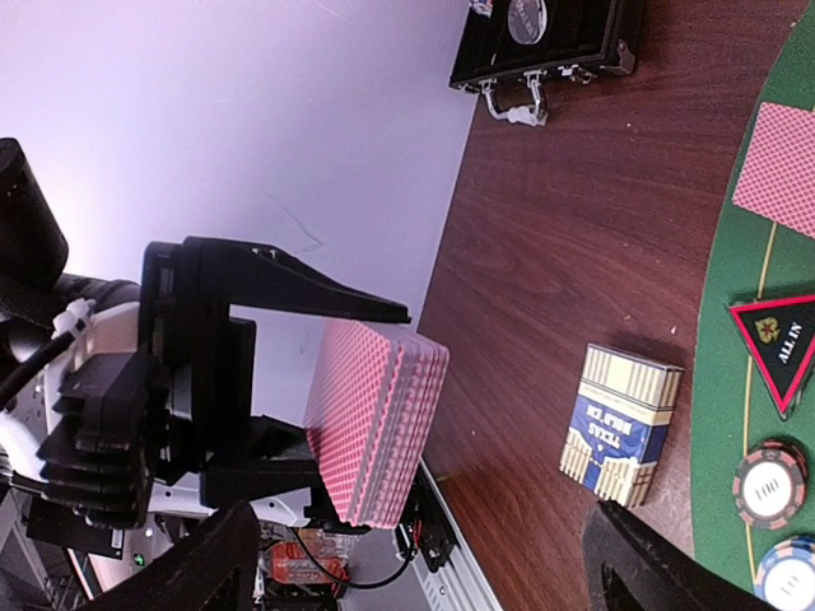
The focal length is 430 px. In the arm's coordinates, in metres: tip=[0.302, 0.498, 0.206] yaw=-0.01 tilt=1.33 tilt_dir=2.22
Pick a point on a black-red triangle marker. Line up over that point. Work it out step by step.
Black-red triangle marker: at (777, 327)
Spot straight below the gripper: (420, 534)
Error right in the picture: about 0.027 m
Error up in the picture: about 0.063 m
Picture right, in the arm's axes = (cos(yaw), sin(yaw)) = (cos(-0.01), sin(-0.01)) = (1.000, -0.010)
Picture up, in the arm's axes = (-sin(yaw), cos(yaw)) = (0.010, 1.000)
Move = error right * picture right + error up * picture up = 0.027 * (1.000, -0.010) + 0.063 * (0.010, 1.000) = (0.028, 0.063) m
Goal = tip + move = (0.302, 0.498) + (0.028, 0.063) = (0.330, 0.561) m
Length of the move = sqrt(0.028^2 + 0.063^2) = 0.069 m
Lined up before the move (within 0.02 m)? 0.069 >= 0.02, so no
